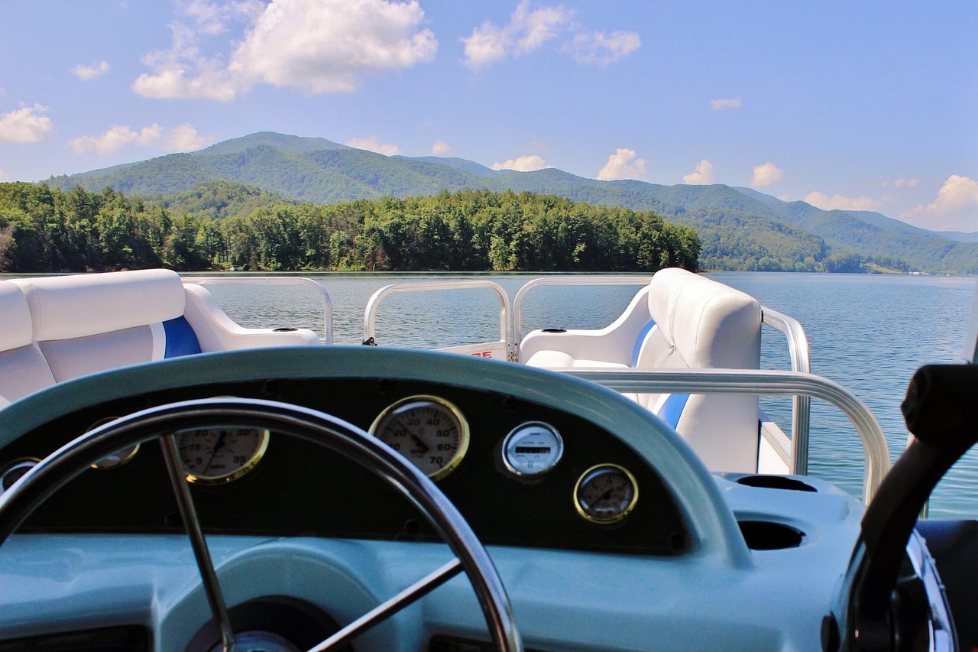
The cup holder near (775, 483): how long, in feet?
0.3
Tell me the distance from the camera to the cup holder near (775, 483). Answer in feet.
4.2
I'm trying to tell which is farther from the camera, the white boat seat near (123, 322) or the small round gauge near (425, 433).
white boat seat
0.15 feet wide hole, the small round gauge near (425, 433) pass or not
No
Tell me how far into the scene the armrest of boat seat near (231, 331) sits, measured from the camera. Answer in feet.
11.0
